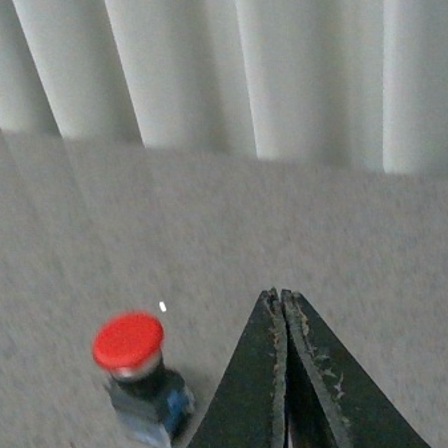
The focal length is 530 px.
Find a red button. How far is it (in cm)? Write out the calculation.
Position in the image: (128, 340)
Endpoints: (97, 364), (156, 318)
Apparent span = sqrt((156 - 97)**2 + (364 - 318)**2) = 75 px
True span ~ 3.7 cm
Depth = focal length * true span / apparent span = 530 * 3.7 / 75 = 26.1 cm
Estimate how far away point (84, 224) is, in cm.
52.5
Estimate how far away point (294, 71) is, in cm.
52.3
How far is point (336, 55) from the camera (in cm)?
51.9
